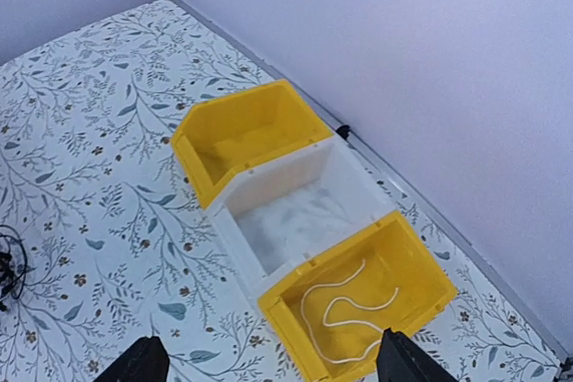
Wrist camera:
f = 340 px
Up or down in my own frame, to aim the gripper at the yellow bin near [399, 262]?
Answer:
Down
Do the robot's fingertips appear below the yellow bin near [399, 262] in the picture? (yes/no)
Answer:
Yes
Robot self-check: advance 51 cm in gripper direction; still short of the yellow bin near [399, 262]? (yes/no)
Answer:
No
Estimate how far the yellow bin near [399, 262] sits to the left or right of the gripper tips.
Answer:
Right: 15.7 cm
